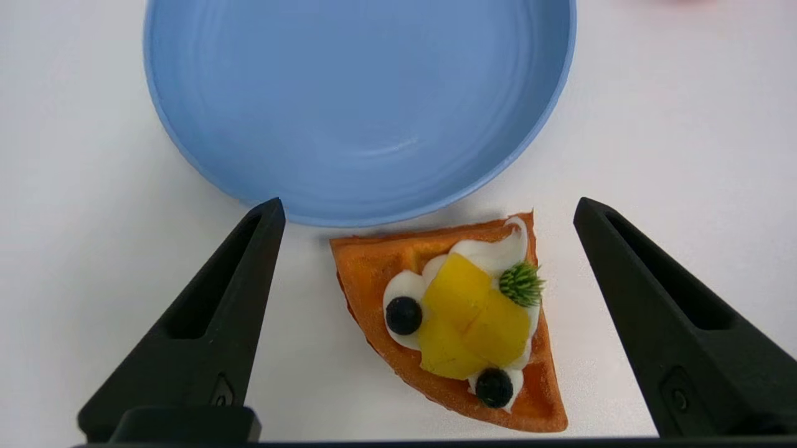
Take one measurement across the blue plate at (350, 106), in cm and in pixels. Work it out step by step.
Real span ≈ 17.5 cm
Edges: (158, 113), (549, 113)
Span in pixels = 549 − 158 = 391 px
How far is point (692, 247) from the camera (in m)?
0.186
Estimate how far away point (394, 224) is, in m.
0.196
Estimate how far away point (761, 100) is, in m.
0.198
